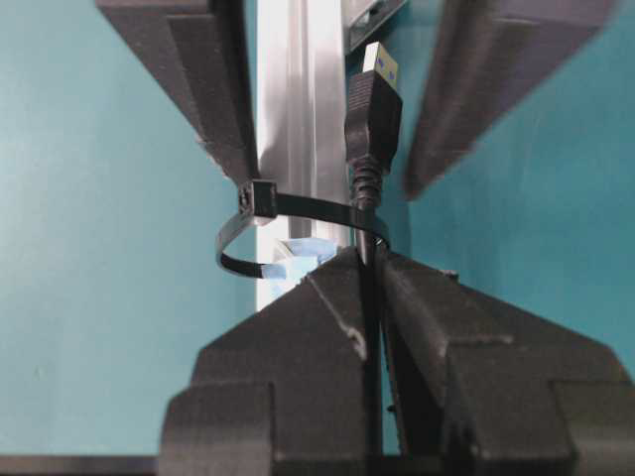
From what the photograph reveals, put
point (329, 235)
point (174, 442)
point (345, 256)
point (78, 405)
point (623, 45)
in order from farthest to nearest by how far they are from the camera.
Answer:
point (623, 45) > point (78, 405) > point (329, 235) > point (345, 256) > point (174, 442)

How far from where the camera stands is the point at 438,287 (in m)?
0.107

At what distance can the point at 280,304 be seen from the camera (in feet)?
0.333

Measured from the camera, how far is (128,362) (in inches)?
8.58

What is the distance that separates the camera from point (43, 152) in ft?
0.786

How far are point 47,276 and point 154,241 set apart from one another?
0.129ft

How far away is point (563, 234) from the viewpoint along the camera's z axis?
22.5 centimetres

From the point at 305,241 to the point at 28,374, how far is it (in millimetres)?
107

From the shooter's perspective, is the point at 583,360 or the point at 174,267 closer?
the point at 583,360

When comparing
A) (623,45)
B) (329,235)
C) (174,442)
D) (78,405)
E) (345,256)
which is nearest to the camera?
(174,442)

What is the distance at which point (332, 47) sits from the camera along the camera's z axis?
0.718 ft

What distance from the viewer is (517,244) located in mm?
224

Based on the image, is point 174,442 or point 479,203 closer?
point 174,442

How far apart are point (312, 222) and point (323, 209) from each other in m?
0.038

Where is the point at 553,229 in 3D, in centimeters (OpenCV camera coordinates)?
(8.4, -0.6, 22.5)

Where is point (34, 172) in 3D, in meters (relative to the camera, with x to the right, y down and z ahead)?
(-0.103, -0.028, 0.237)

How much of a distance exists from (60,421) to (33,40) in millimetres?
146

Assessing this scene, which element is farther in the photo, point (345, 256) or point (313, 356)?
point (345, 256)

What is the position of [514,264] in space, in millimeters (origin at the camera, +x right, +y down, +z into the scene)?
(69, 6, 222)

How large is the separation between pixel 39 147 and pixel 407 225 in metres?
0.139

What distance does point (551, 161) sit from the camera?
23.2 cm

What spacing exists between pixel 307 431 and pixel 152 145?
19.1 cm

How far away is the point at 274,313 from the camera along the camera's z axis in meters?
0.097
